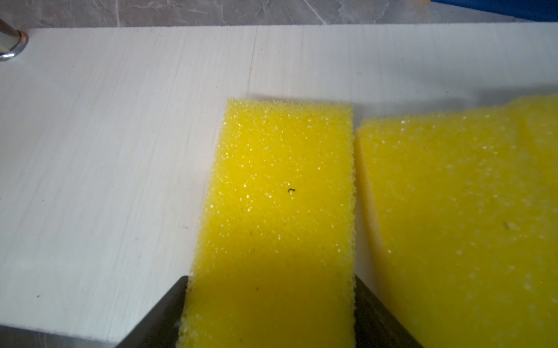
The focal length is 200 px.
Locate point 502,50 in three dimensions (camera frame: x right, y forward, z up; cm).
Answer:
(14.6, 13.8, 7.6)

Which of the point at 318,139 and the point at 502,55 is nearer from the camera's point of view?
the point at 318,139

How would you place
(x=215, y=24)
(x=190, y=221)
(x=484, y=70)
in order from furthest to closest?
1. (x=215, y=24)
2. (x=484, y=70)
3. (x=190, y=221)

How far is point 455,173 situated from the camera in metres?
0.094

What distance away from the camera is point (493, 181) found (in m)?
0.092

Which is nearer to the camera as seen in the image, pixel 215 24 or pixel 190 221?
pixel 190 221

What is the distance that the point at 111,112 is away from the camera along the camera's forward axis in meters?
0.138

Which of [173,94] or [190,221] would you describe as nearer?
[190,221]

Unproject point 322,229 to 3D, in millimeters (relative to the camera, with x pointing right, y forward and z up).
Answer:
(18, 86, -22)

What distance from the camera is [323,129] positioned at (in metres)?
0.102

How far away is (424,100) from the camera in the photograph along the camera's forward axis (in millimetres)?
130

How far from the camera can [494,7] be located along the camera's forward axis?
24.6 centimetres

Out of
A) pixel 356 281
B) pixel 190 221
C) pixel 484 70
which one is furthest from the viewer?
pixel 484 70

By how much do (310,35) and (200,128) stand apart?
103 mm

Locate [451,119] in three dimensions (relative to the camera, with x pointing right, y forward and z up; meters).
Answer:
(0.084, 0.102, 0.025)

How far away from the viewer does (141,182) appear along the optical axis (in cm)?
12.2

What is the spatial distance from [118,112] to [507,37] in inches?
10.59

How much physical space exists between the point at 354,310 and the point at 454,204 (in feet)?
0.196

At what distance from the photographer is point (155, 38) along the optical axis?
0.514 ft

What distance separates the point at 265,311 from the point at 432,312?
6.2 cm

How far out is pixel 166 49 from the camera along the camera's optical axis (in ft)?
0.501

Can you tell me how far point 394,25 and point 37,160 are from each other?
10.33 inches

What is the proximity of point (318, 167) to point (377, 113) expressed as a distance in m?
0.063
